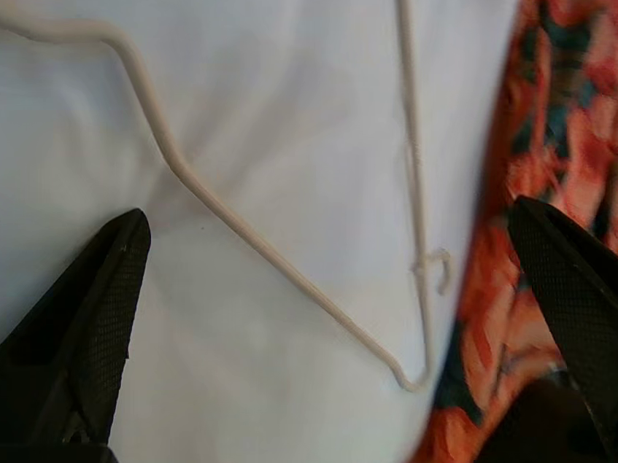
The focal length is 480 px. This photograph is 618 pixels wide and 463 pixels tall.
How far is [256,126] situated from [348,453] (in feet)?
0.494

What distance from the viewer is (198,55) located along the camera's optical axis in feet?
0.340

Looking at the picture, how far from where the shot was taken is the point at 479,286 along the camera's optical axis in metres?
0.255

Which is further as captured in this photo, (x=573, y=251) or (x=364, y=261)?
(x=364, y=261)

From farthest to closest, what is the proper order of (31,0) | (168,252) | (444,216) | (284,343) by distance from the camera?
1. (444,216)
2. (284,343)
3. (168,252)
4. (31,0)

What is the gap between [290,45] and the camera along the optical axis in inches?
4.96

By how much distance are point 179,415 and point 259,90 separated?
0.282ft

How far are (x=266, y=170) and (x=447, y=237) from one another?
5.35 inches

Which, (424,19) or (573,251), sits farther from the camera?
(424,19)

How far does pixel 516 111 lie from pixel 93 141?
8.94 inches

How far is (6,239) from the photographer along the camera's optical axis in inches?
3.11

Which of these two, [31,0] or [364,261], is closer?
[31,0]

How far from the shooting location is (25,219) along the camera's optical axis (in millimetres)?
81

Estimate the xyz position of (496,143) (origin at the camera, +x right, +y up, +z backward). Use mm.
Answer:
(99, 47, -256)

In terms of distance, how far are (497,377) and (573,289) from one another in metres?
0.183

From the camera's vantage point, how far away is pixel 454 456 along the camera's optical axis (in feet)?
0.917

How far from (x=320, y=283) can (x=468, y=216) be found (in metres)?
0.126

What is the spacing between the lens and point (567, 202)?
350mm

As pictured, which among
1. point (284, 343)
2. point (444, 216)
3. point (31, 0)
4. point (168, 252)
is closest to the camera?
point (31, 0)

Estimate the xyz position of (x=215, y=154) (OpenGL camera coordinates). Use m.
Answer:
(-0.023, 0.018, -0.113)

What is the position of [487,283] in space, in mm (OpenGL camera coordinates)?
(93, -27, -253)

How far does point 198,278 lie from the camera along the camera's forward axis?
0.380ft

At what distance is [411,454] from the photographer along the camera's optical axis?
27.2 cm
